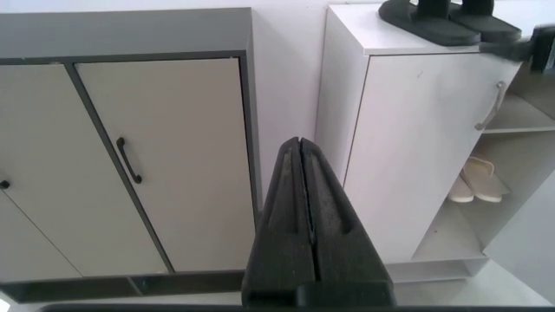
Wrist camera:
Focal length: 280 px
spatial distance the surface at (430, 276) to the surface at (191, 223) (inches): 29
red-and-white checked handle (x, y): not in this picture
